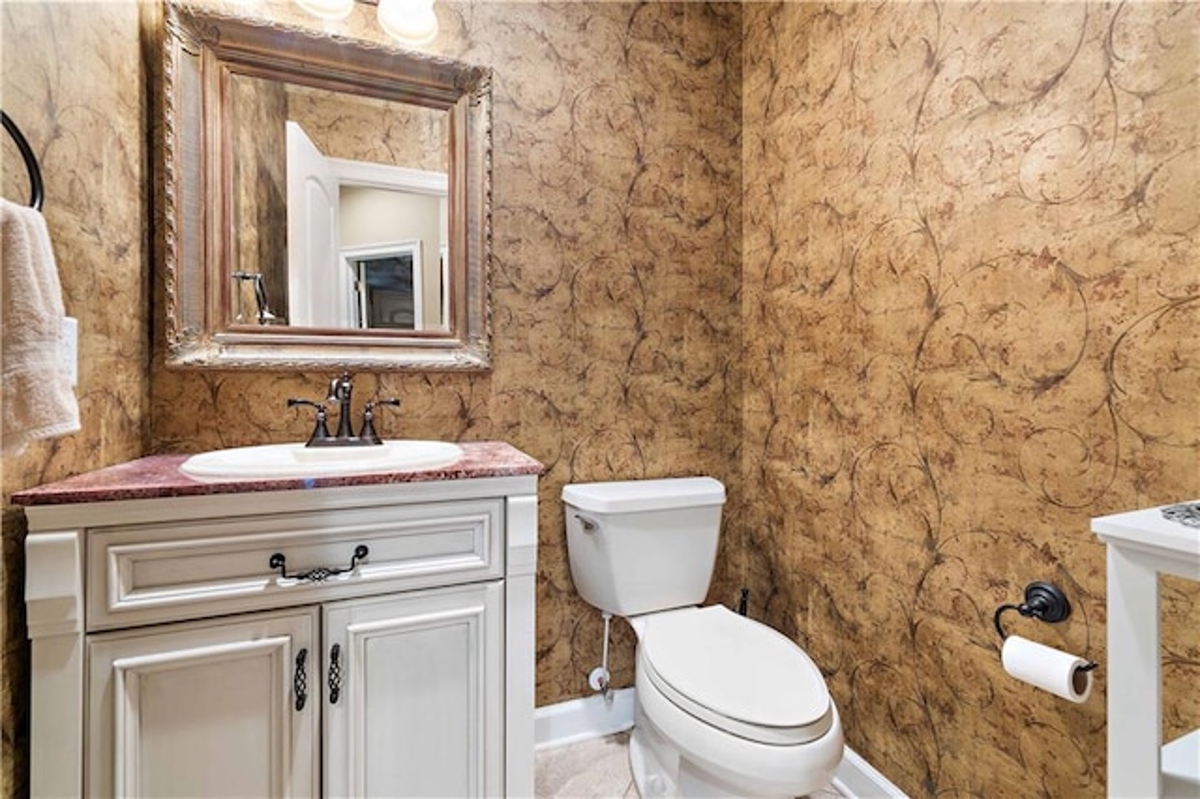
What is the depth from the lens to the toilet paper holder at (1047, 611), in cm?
101.6
